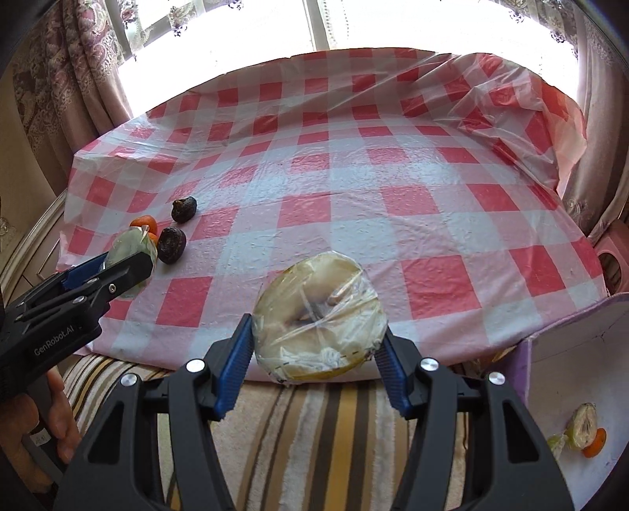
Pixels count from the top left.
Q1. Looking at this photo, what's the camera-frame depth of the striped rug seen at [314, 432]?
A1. Approx. 11 centimeters

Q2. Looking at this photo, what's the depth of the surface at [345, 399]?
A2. Approx. 13 centimeters

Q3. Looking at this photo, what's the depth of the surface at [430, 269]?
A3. Approx. 18 centimeters

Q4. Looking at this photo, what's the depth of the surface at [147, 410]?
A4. Approx. 6 centimeters

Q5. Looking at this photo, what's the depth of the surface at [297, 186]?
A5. Approx. 29 centimeters

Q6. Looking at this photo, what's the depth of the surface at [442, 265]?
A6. Approx. 18 centimeters

